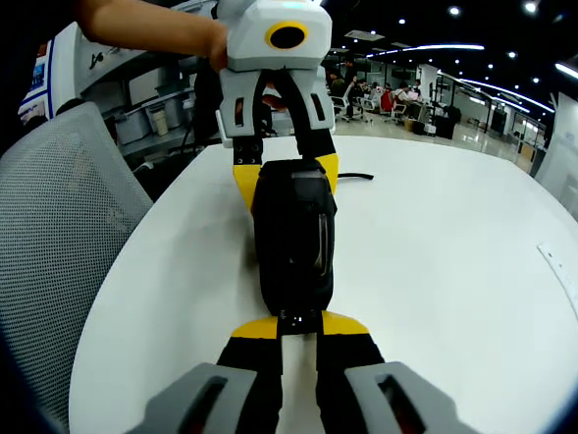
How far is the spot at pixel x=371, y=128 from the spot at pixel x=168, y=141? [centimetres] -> 361.2 cm
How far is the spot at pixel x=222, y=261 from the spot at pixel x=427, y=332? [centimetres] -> 17.6 cm
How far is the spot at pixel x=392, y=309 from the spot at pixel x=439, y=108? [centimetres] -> 513.2 cm
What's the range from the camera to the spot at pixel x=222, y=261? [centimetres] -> 17.5 cm
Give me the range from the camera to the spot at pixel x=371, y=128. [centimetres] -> 346.8 cm
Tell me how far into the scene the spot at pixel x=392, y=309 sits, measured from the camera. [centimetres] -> 12.7 cm
